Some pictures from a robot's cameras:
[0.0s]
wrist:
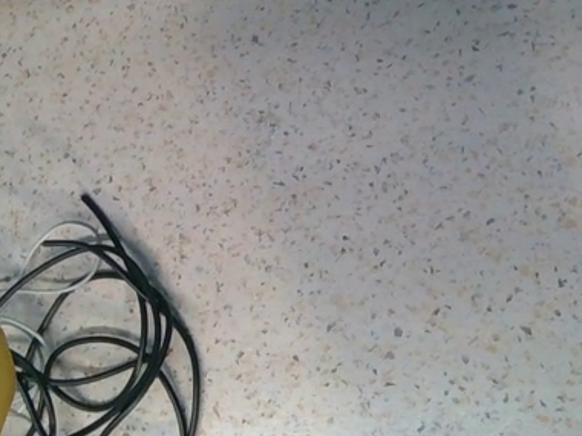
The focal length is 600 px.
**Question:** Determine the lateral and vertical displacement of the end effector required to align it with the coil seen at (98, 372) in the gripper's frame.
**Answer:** Left 3.9 inches, down 6.3 inches.

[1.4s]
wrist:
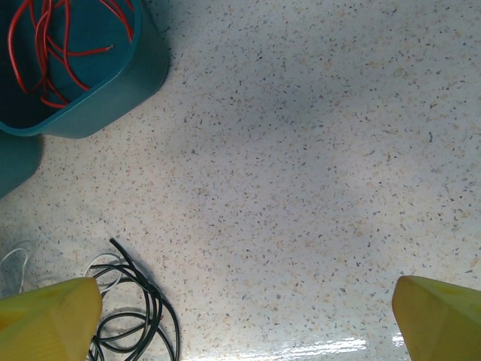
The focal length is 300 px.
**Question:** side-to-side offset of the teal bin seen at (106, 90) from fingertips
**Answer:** Left 4.2 inches.

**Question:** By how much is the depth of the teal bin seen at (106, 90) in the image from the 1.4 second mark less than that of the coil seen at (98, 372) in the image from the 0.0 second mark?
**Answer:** 2.4 inches.

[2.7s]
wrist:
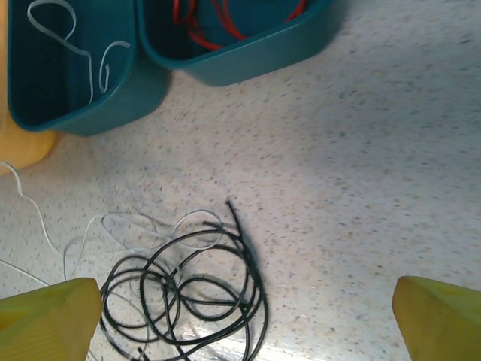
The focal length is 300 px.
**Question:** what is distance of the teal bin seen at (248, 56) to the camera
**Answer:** 8.3 inches.

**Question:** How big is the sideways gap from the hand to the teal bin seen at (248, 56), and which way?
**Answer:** Right 0.1 inches.

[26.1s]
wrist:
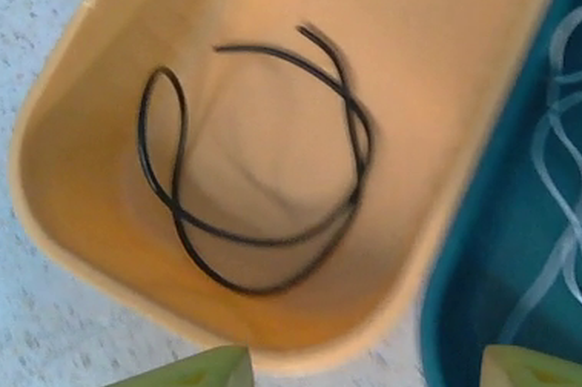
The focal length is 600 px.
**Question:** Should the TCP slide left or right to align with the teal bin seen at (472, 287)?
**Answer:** Right.

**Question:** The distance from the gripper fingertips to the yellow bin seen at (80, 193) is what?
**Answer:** 7.6 inches.

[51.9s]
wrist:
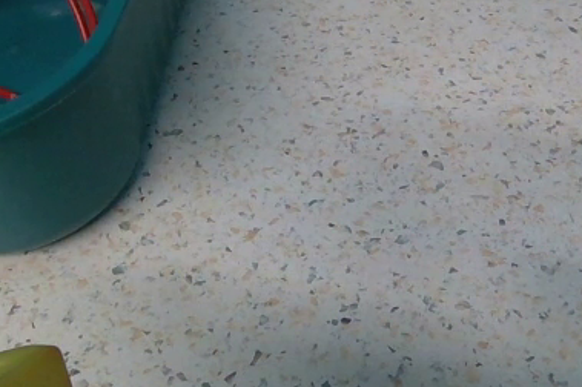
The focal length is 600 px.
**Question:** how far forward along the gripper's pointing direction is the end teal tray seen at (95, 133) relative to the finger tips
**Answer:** 3.6 inches.

